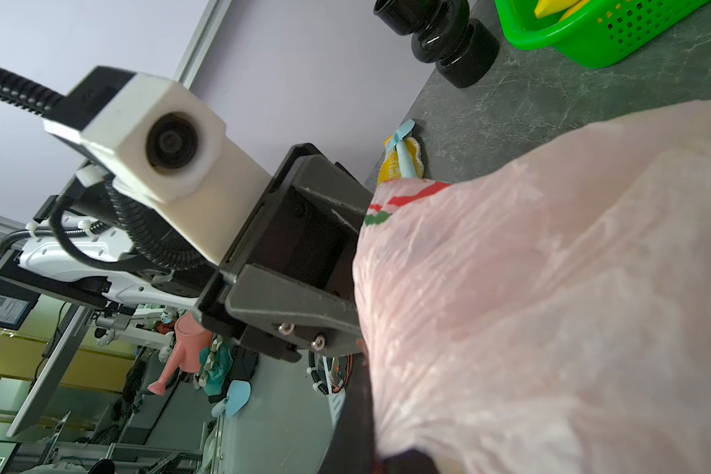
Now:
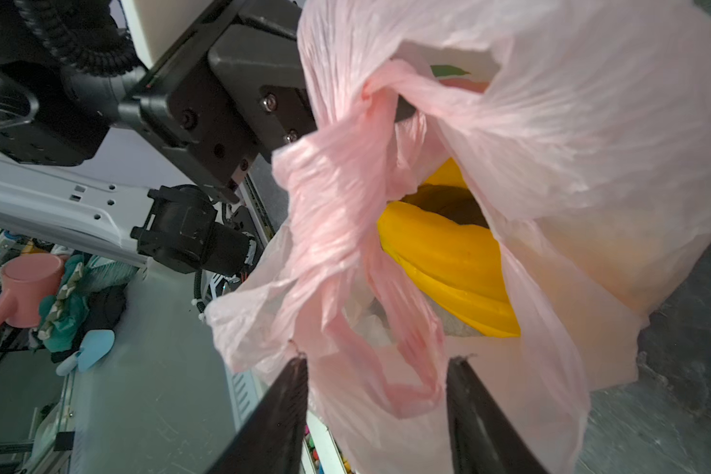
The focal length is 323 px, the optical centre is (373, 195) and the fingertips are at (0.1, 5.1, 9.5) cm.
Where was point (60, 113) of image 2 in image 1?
[187, 273]
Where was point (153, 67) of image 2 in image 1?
[221, 262]
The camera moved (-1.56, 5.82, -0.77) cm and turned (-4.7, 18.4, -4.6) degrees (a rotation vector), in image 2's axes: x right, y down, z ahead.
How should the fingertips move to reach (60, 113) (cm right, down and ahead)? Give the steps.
Match in image 1: (187, 273)
Lens distortion: small, but non-square pixels can throw off triangulation
Estimated depth ≈ 16.9 cm
Right of the camera ≈ -16.4 cm
Down from the camera ≈ -4.0 cm
Offset = (right, down, depth) − fingertips = (-16.4, -4.0, 16.9) − (0.1, 5.1, 9.5) = (-16.5, -9.1, 7.4) cm
Between the fingers? no
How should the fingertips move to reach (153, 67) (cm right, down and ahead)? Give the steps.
Match in image 1: (221, 262)
Lens distortion: small, but non-square pixels can throw off triangulation
Estimated depth ≈ 12.9 cm
Right of the camera ≈ -8.8 cm
Down from the camera ≈ -4.8 cm
Offset = (right, down, depth) − fingertips = (-8.8, -4.8, 12.9) − (0.1, 5.1, 9.5) = (-8.9, -9.9, 3.4) cm
Between the fingers? no
